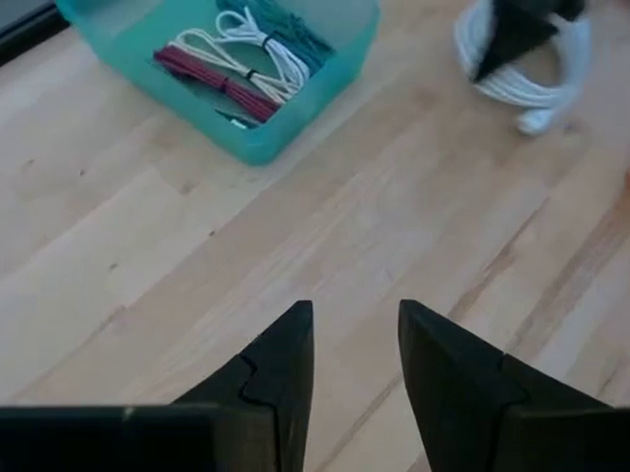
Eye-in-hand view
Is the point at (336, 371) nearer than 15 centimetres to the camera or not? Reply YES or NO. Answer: NO
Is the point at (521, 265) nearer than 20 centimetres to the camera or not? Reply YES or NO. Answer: NO
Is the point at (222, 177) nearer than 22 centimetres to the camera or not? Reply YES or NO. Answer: NO
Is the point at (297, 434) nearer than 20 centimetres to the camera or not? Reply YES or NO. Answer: YES
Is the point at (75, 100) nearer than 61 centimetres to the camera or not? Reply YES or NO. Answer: YES
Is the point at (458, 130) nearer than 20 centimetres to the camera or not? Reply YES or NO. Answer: NO
